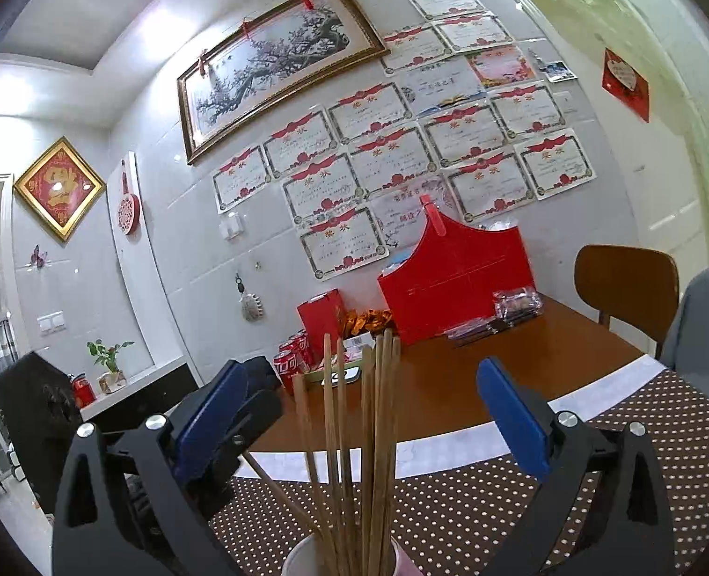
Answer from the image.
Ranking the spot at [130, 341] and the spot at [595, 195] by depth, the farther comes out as the spot at [130, 341].
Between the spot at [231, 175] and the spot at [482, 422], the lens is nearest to the spot at [482, 422].
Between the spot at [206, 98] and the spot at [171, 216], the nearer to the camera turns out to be the spot at [206, 98].
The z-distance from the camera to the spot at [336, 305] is 36.9 inches.
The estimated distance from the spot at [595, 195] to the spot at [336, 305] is 39.8 inches.
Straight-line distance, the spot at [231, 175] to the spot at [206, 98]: 17.9 inches.
